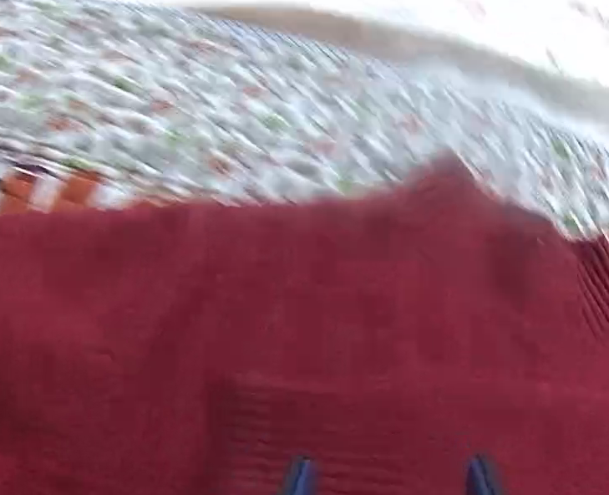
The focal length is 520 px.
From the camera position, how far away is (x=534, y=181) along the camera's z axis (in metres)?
0.310

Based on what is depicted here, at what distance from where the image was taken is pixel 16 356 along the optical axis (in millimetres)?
178

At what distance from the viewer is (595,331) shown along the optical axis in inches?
9.69

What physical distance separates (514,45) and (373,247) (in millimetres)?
272

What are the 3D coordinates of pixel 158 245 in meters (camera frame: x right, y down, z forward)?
(-0.066, -0.002, 0.226)

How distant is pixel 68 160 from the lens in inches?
9.94

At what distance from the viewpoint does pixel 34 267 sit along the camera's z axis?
0.679 feet

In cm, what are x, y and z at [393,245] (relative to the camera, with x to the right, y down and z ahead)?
(4.3, -0.1, 24.7)

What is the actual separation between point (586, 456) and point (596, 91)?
330 mm

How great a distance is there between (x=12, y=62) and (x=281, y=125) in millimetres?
188

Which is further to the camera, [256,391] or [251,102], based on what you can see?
[251,102]

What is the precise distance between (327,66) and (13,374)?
0.266m

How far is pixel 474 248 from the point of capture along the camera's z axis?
0.836 feet

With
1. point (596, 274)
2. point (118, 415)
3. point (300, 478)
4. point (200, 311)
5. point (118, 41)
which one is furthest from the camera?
point (118, 41)

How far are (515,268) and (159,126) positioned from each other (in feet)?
0.690

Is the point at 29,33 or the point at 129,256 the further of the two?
the point at 29,33

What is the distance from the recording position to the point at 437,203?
264mm

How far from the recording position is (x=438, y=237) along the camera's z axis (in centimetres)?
25.3

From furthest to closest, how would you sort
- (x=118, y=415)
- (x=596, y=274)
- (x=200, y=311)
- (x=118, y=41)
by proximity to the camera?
(x=118, y=41) → (x=596, y=274) → (x=200, y=311) → (x=118, y=415)

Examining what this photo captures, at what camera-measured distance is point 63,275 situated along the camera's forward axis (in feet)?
0.683

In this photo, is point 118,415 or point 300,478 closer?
point 300,478

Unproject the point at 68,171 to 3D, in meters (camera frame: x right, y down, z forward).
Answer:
(-0.125, -0.043, 0.249)

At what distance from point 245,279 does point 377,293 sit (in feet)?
0.196
